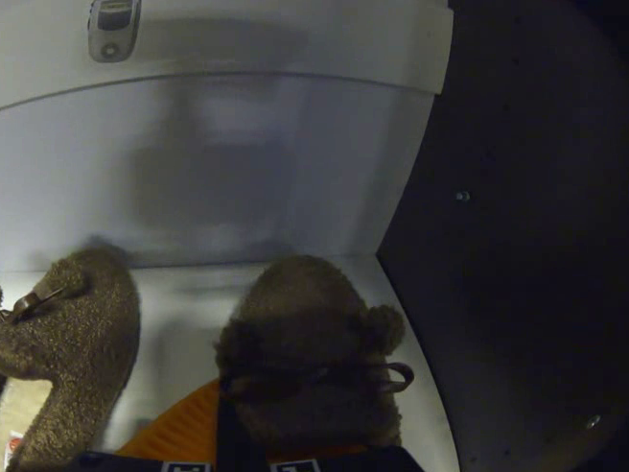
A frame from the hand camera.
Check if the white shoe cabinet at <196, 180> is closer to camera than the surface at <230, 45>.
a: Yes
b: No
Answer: b: No
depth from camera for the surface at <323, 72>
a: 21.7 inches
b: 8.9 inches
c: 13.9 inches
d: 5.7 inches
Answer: d: 5.7 inches
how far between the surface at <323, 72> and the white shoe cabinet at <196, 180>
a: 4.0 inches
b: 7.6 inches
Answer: a: 4.0 inches
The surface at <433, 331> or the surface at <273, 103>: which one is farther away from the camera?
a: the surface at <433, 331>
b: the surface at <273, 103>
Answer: a: the surface at <433, 331>
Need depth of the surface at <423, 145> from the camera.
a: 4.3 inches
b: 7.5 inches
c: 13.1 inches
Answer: b: 7.5 inches
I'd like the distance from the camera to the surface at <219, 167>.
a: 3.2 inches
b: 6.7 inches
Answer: b: 6.7 inches
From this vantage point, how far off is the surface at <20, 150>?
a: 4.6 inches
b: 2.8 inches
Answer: a: 4.6 inches
